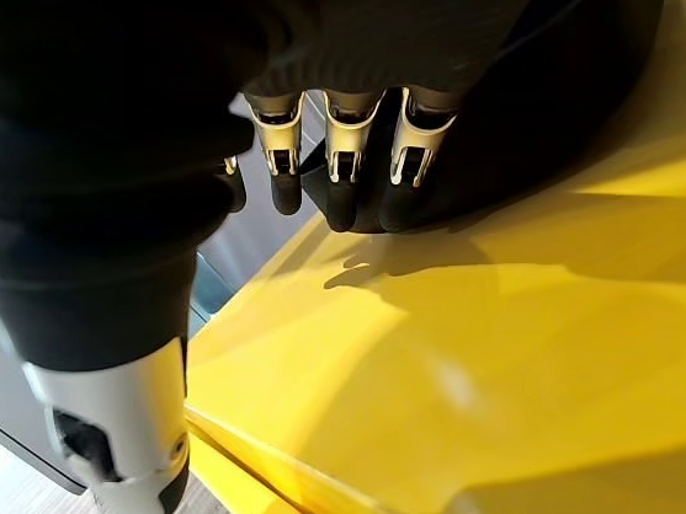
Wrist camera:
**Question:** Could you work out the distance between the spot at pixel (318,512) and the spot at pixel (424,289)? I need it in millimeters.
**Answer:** Close to 80 millimeters.

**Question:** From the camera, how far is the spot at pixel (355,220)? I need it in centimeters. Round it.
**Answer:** Somewhere near 19 centimeters.

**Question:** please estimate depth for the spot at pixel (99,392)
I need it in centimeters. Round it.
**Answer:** That's 6 centimeters.

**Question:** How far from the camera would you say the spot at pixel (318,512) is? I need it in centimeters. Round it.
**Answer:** Approximately 11 centimeters.

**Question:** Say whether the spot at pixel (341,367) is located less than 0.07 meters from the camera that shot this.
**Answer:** no

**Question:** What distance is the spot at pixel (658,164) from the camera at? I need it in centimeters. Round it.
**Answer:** I'd estimate 11 centimeters.

